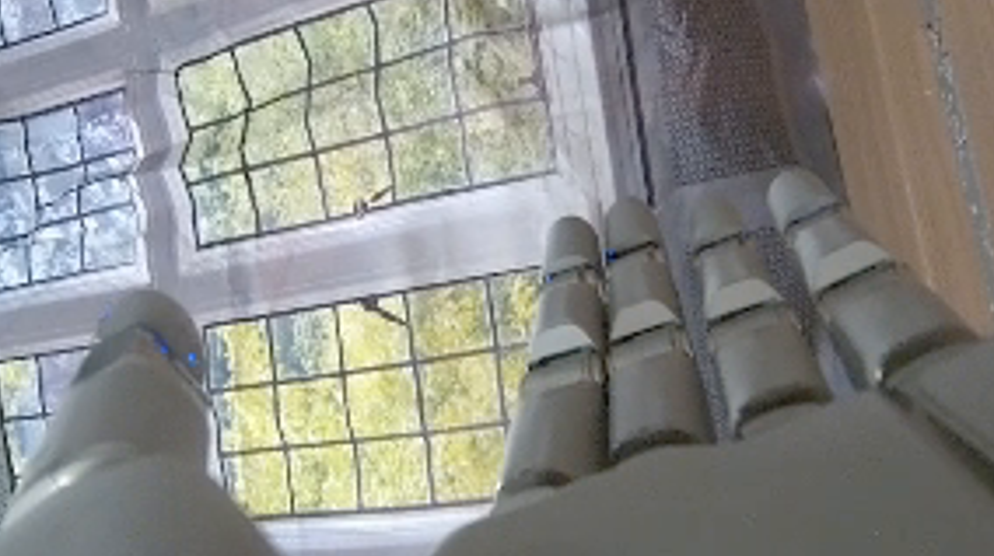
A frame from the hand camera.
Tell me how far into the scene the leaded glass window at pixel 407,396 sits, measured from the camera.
63.6 cm.
